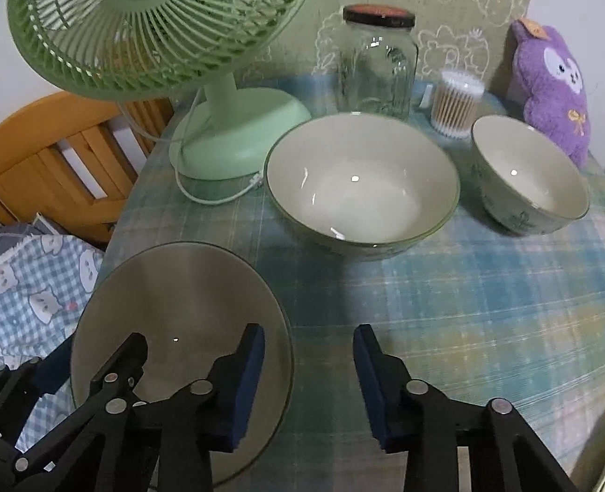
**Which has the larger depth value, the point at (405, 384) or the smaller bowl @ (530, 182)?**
the smaller bowl @ (530, 182)

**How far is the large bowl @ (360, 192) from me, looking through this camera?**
~21.7 cm

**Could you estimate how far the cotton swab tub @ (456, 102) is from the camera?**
~25.7 cm

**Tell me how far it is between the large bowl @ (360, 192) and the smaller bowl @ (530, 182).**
~18.0 cm

